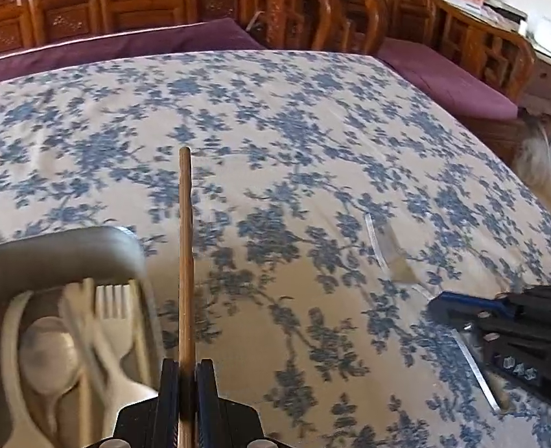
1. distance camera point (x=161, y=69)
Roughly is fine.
0.58 m
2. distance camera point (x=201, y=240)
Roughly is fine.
0.32 m
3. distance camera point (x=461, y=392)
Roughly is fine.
0.26 m
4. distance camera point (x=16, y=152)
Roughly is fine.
0.38 m
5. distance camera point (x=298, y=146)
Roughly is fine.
0.45 m
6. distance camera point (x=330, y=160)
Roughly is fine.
0.44 m
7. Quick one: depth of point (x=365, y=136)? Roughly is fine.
0.50 m
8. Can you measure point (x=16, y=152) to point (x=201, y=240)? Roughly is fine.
0.26 m
